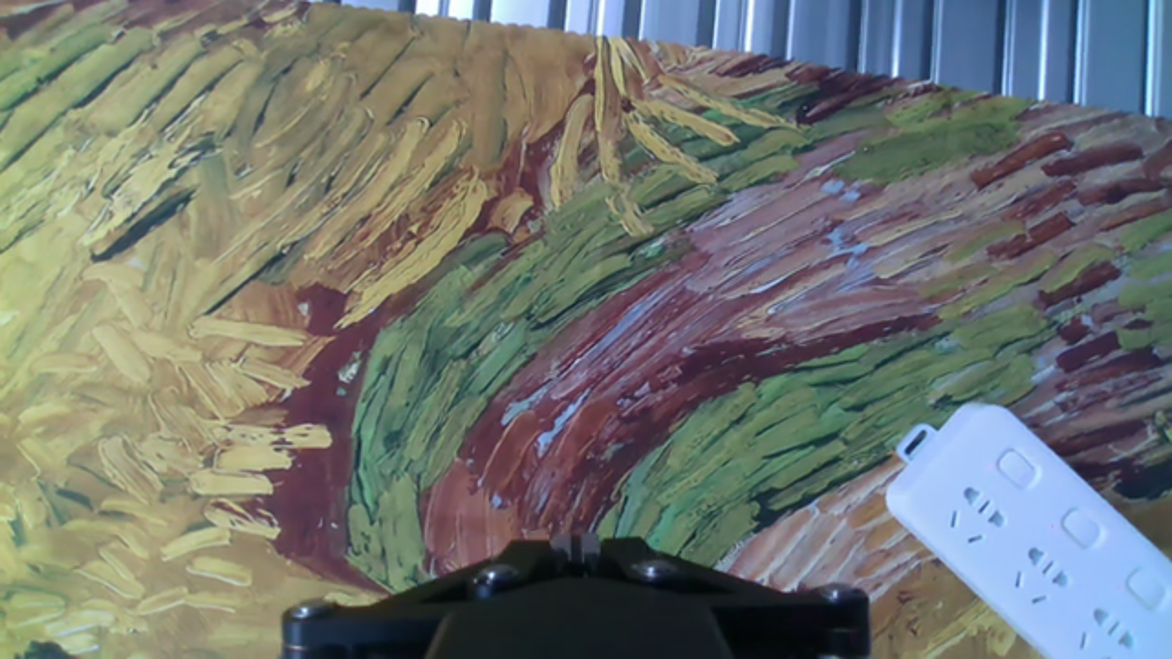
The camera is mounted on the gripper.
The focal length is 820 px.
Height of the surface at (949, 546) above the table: 0.03 m
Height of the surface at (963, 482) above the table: 0.03 m
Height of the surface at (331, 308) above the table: 0.00 m
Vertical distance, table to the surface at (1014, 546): 0.03 m
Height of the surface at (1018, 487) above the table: 0.03 m
